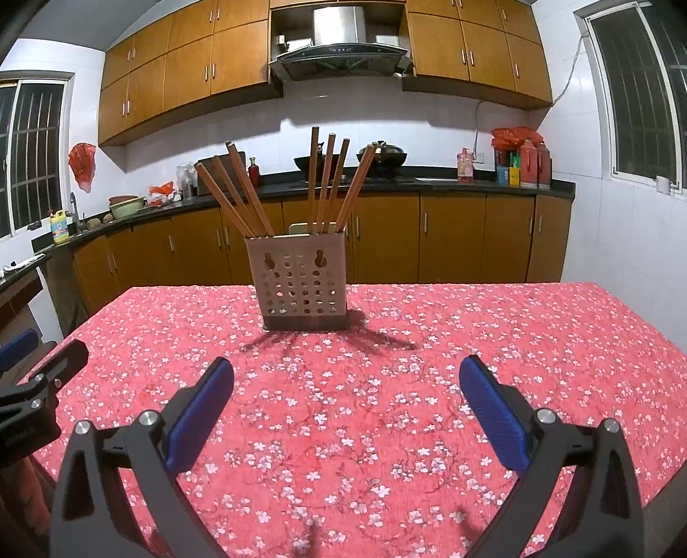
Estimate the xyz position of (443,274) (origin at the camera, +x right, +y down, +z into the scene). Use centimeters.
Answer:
(61.2, -2.6, 160.9)

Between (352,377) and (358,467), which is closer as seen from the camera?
(358,467)

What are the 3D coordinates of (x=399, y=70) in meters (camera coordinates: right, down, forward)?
(0.398, -1.513, 1.541)

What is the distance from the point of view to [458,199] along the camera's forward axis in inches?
56.30

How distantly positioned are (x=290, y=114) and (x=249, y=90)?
400 mm

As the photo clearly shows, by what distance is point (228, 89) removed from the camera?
4.456ft

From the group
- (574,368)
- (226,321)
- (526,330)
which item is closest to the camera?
(574,368)

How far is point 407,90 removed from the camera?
1.659 meters

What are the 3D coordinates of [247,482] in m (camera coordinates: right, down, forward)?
(-0.082, 0.171, 0.175)

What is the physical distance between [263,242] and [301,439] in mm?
241

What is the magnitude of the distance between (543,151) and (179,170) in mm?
2796

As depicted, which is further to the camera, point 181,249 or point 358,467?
point 181,249

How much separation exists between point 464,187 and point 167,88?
214.4 centimetres

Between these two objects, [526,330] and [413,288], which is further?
[413,288]

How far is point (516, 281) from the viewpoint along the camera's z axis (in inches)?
63.65

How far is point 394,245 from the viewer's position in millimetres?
1544

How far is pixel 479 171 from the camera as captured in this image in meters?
1.874

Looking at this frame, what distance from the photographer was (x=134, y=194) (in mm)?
1951

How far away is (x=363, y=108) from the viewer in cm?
174.7

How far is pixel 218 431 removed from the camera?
224mm

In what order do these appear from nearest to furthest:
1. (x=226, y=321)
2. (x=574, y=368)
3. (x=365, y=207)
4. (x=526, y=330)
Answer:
1. (x=574, y=368)
2. (x=526, y=330)
3. (x=226, y=321)
4. (x=365, y=207)

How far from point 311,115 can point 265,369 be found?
6.470ft

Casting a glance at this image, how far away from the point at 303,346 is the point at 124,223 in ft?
6.121
